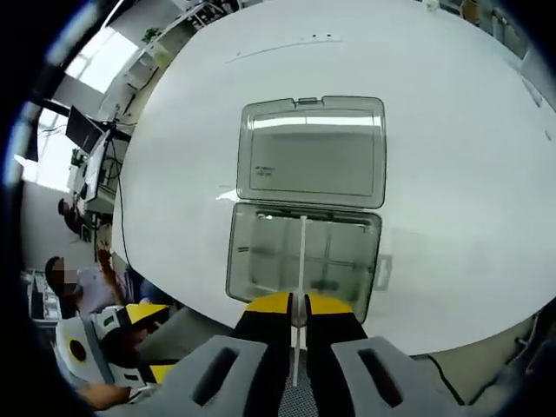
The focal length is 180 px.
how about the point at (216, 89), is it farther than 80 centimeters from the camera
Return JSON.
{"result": false}

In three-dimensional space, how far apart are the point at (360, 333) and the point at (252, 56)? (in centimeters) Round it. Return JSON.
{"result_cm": 52}

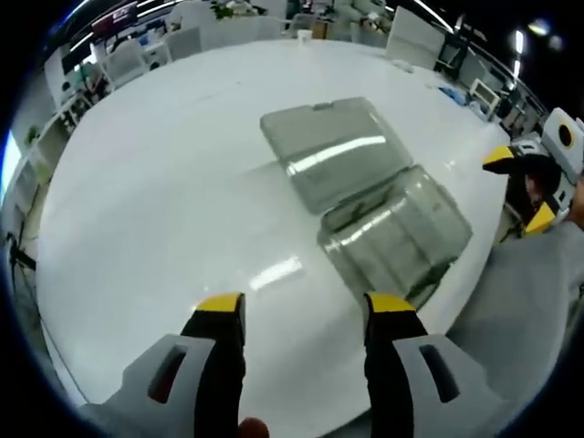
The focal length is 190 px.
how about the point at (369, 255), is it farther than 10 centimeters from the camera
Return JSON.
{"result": true}

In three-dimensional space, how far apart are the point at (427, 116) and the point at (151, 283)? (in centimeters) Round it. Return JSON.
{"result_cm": 67}

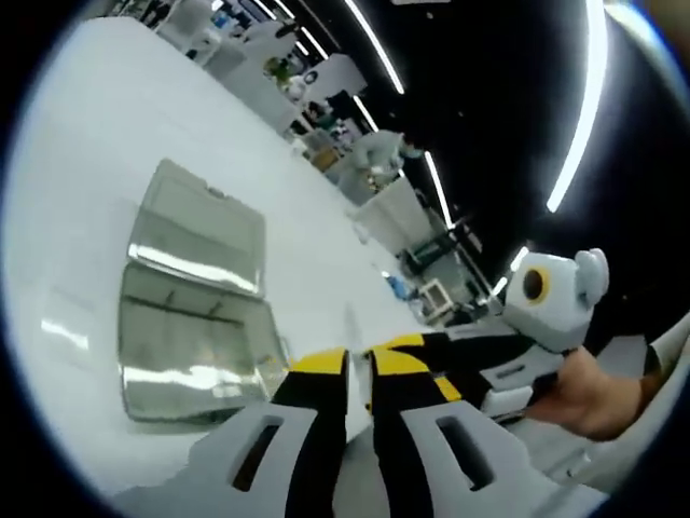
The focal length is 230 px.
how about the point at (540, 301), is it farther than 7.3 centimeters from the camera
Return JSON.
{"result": true}

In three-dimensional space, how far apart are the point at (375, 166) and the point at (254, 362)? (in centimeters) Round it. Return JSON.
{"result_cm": 163}

